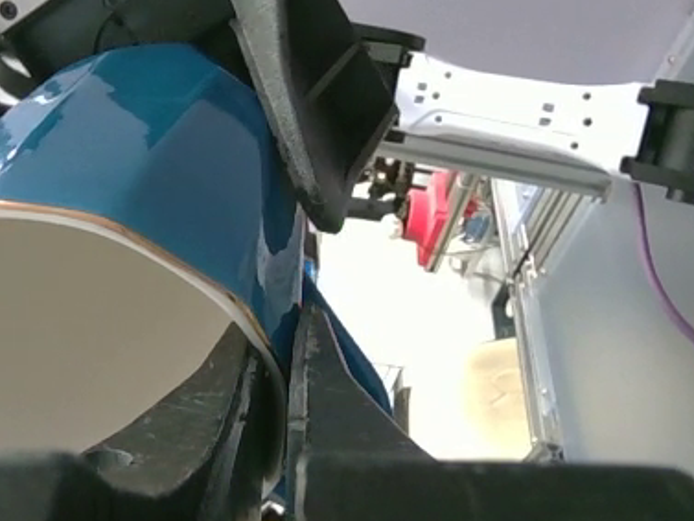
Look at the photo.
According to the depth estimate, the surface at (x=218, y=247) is 11.6 cm from the camera.
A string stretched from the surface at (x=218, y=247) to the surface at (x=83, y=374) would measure 4.6 cm.
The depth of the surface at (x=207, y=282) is 10.9 cm.
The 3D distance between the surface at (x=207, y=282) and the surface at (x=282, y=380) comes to 2.0 cm.
